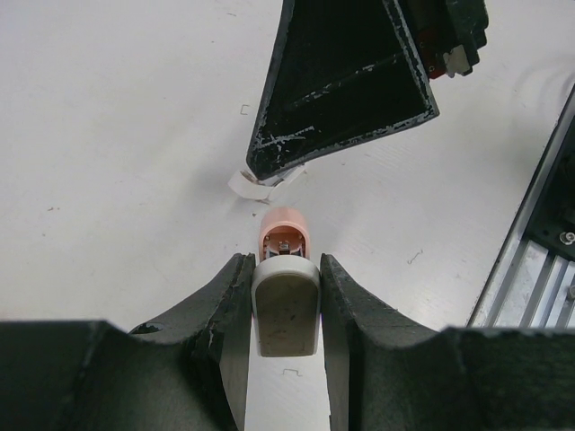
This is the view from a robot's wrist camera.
Quick one: depth of point (x=421, y=101)? -> Close to 12.2 centimeters.
Who's closer to the camera, point (x=304, y=268) or point (x=113, y=57)? -> Point (x=304, y=268).
Please determine whether point (x=193, y=225) is closer to the camera than the point at (x=286, y=301). Return a boolean. -> False
For this image, determine the depth of point (x=347, y=183). -> Approximately 37.8 centimeters.
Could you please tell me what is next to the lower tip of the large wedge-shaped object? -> A whitish, strip-like piece
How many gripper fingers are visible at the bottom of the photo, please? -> Two fingers
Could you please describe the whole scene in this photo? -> A black gripper is holding a small pale pink object with a dark olive-grey end over a white surface. Above it is a large black, wedge-shaped object with scuffed, pale edges and a whitish piece by its tip. At the right edge, part of a dark object with silvery strips can be seen.
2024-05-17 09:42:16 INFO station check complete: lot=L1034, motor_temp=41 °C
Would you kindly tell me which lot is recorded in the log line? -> The recorded lot is L1034.
